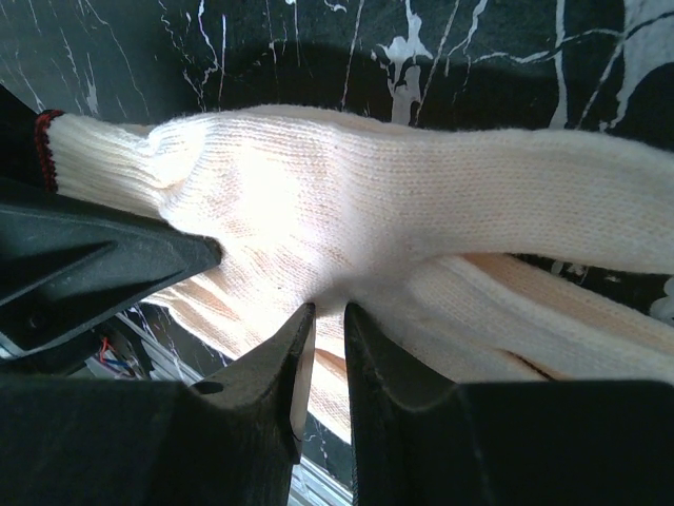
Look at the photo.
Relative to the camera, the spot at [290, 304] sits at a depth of 6.1 inches.
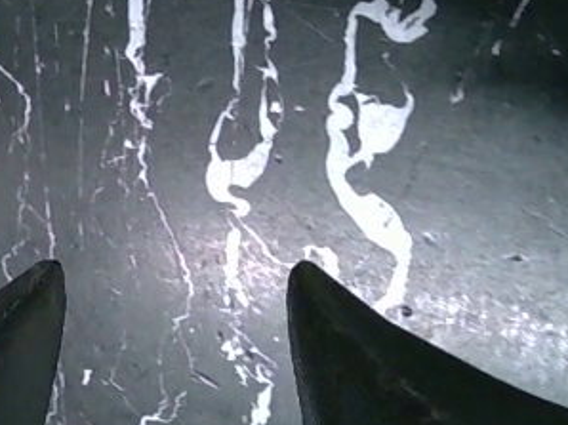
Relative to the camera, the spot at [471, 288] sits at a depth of 8.2 inches.
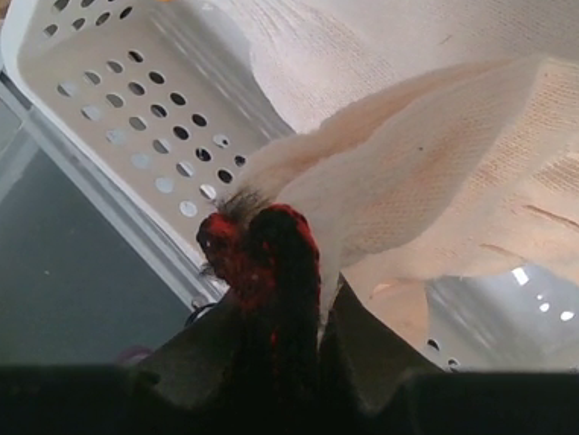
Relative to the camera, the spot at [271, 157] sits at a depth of 5.0 inches.
